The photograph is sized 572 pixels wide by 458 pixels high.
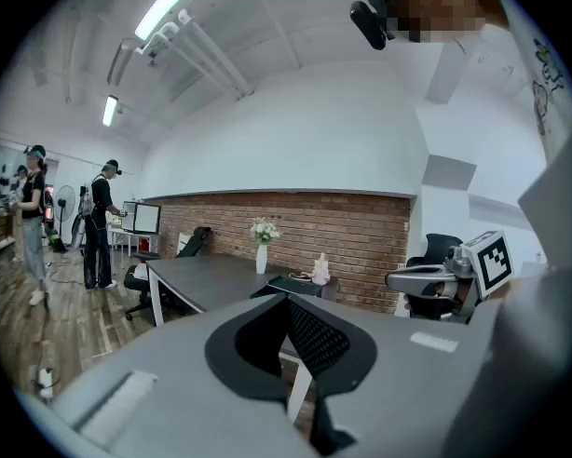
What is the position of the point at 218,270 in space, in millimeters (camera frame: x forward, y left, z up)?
(896, 466, -287)

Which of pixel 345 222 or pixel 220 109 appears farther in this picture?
pixel 220 109

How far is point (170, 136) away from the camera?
7.087 ft

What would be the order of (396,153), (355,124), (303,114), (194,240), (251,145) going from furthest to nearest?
(194,240) > (251,145) > (303,114) > (355,124) > (396,153)

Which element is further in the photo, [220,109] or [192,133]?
[192,133]

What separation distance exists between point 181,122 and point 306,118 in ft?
9.027

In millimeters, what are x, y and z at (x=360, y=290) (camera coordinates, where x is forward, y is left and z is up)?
(951, -572, -475)

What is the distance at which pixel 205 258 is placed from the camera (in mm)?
1131

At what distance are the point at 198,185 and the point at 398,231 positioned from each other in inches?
81.92

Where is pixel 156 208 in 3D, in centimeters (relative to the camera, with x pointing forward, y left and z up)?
(166.8, 196.2, 30.0)

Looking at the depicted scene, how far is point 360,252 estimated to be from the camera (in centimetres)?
97.6

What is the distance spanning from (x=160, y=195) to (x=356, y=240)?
3.038 meters

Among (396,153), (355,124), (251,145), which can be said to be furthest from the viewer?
(251,145)

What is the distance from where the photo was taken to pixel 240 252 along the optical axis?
137.8 centimetres

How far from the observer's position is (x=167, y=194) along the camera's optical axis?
1880 millimetres

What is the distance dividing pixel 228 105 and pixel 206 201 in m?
1.379

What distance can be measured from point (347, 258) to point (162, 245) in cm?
292.9

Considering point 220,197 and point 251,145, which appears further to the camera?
point 220,197

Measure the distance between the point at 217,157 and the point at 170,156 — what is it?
1.500 m

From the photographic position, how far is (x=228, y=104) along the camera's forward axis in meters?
1.484

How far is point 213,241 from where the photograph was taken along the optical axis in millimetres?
1536

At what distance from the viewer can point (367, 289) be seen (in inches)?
36.76

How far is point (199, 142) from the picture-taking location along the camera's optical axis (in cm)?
161.9
